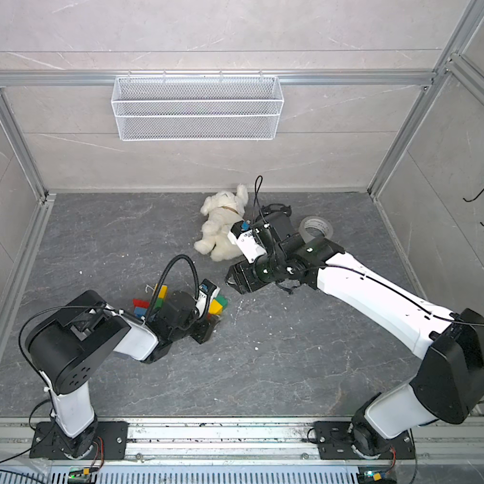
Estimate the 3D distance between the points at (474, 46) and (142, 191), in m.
0.999
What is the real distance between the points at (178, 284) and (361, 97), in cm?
75.1
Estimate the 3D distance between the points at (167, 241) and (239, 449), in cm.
57.5
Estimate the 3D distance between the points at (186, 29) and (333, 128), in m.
0.536
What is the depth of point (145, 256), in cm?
106.5
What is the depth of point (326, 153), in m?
1.152
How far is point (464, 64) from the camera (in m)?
0.847
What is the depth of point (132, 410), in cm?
79.6
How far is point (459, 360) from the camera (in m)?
0.424
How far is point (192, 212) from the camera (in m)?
1.173
